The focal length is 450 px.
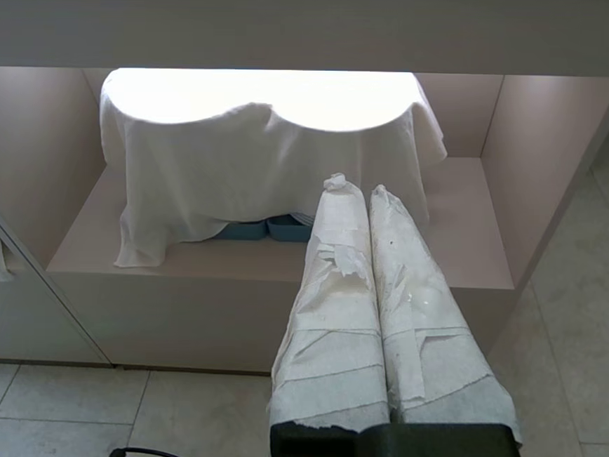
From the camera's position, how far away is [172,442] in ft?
3.294

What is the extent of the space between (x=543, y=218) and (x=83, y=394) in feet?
3.453

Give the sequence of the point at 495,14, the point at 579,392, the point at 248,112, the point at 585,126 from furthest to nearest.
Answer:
the point at 579,392, the point at 248,112, the point at 585,126, the point at 495,14

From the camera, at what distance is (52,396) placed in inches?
42.67

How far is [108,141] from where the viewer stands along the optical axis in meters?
0.802

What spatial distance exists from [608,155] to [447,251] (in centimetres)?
110.0

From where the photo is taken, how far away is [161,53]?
0.481 metres

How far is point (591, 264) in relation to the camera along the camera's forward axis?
1.245 metres

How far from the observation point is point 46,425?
1.043 meters

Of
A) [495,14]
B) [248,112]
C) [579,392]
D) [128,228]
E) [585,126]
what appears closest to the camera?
[495,14]

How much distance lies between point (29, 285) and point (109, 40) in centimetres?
57.2

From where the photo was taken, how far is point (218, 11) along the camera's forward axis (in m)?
0.438

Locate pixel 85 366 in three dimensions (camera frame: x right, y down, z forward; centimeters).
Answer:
(-53.4, 33.9, 112.9)

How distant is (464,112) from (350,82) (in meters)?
0.322

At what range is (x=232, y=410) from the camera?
104.2cm

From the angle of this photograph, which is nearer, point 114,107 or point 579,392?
point 114,107

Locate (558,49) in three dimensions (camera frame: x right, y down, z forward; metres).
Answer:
(0.252, -0.177, 0.436)

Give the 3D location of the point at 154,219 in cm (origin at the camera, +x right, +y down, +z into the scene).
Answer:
(-25.6, -1.6, 79.1)

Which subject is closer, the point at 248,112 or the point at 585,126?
the point at 585,126

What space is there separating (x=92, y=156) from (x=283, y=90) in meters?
0.482

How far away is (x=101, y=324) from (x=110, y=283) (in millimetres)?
171

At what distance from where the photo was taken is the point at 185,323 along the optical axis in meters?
0.918

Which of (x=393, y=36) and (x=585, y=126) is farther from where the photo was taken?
(x=585, y=126)
